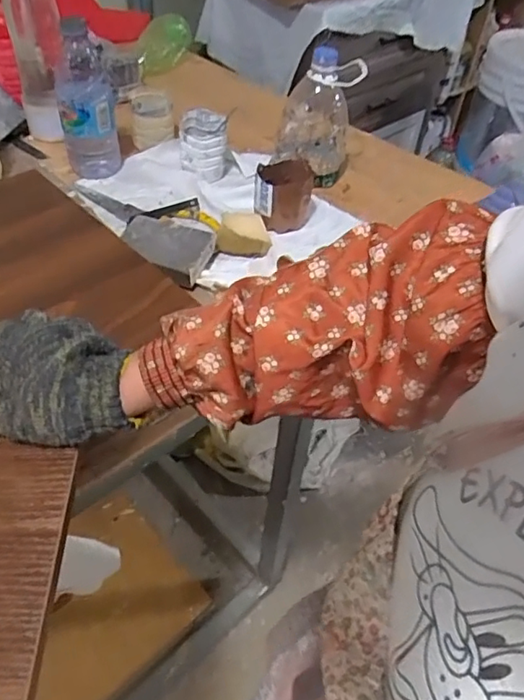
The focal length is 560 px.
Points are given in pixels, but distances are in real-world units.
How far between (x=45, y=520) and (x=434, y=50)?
178.3 cm

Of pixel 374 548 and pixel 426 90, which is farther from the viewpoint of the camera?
pixel 426 90

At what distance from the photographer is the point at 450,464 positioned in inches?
9.95

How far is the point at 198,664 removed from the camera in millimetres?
1097

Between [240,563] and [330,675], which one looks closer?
[330,675]

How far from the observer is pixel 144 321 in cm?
49.2

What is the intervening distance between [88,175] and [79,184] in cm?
2.0

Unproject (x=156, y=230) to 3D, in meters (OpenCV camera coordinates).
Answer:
(-0.117, -0.134, 0.621)

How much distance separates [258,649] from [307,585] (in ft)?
0.51

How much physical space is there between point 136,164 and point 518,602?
0.72m

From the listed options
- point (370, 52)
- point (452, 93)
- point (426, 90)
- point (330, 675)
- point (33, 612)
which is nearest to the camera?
point (330, 675)

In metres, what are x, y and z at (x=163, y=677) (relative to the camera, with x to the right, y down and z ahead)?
(-0.186, 0.614, 1.077)

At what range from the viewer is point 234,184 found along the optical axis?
29.83 inches

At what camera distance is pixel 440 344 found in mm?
298

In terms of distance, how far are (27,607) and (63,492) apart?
0.230 feet

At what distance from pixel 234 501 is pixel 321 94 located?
3.067 ft

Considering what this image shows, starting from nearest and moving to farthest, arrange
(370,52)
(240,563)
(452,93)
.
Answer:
(240,563) < (370,52) < (452,93)

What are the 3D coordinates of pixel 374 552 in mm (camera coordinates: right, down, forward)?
(53, 94, 267)

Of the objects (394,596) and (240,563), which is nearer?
(394,596)

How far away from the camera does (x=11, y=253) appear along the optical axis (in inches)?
21.30

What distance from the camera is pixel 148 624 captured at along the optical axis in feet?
3.66

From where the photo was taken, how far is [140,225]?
0.63m

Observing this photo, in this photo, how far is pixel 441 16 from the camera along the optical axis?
156.8 centimetres
